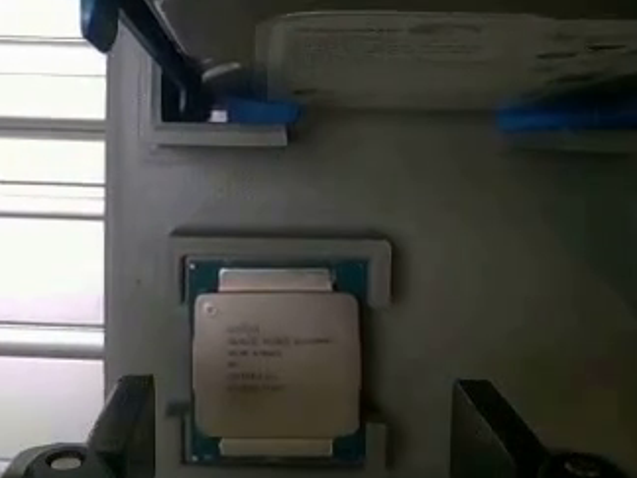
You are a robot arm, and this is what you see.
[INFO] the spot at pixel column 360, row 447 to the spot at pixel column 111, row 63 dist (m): 0.120
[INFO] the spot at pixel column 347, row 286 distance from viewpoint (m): 0.202
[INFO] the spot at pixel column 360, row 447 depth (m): 0.206
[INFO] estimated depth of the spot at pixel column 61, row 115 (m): 0.206
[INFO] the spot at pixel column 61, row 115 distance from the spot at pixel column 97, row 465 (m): 0.129
